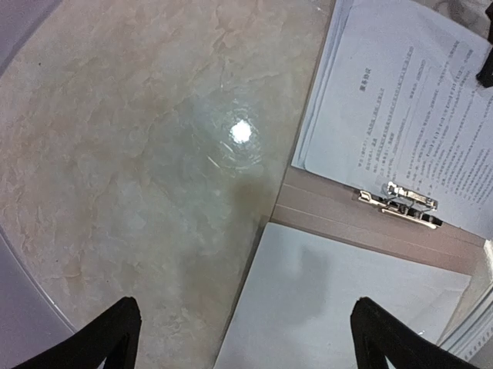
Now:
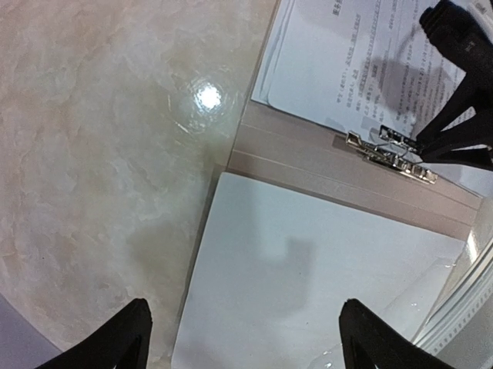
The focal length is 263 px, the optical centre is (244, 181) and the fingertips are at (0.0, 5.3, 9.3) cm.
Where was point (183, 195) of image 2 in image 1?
[236, 237]
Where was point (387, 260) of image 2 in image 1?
[399, 292]
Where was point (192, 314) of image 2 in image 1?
[235, 333]
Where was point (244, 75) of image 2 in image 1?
[286, 144]
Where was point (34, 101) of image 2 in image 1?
[108, 151]
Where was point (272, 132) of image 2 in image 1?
[306, 190]
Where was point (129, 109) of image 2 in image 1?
[194, 167]
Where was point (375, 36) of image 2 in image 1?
[395, 107]
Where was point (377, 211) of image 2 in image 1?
[391, 252]
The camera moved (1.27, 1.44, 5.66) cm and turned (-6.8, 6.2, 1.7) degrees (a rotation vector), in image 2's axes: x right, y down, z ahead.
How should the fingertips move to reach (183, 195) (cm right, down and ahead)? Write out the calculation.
In image 1: (236, 237)
Lens distortion: small
Without the rotation = (236, 237) rotated by (6.8, -6.2, -1.7) degrees = (209, 206)
Parallax in x = 209 - 183 = 26 px
Pixels from centre = 209 - 244 = -35 px
Depth = (focal length × move right - pixels from centre × move ahead) / parallax = (263 × 1.27 - (-35) × 5.66) / 26 = (334.01 - (-198.1)) / 26 = 532.11 / 26 = 20.5 cm
Right of the camera = (x - centre x) × depth / focal length = (183 - 244) × 20.5 / 263 = -4.8 cm
Down from the camera = (y - centre y) × depth / focal length = (195 - 181) × 20.5 / 263 = 1.1 cm
Offset = (right, down, depth) - fingertips = (-4.8, 1.1, 20.5) - (0.0, 5.3, 9.3) = (-4.8, -4.2, 11.2) cm
Would the fingertips close on that exact spot? no
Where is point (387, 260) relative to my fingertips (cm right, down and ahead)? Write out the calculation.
In image 1: (399, 292)
Lens distortion: too large to triangulate
Estimated depth ≈ 22.5 cm
Right of the camera ≈ 14.1 cm
Down from the camera ≈ 7.8 cm
Offset = (right, down, depth) - fingertips = (14.1, 7.8, 22.5) - (0.0, 5.3, 9.3) = (14.1, 2.5, 13.2) cm
Would the fingertips close on that exact spot? no
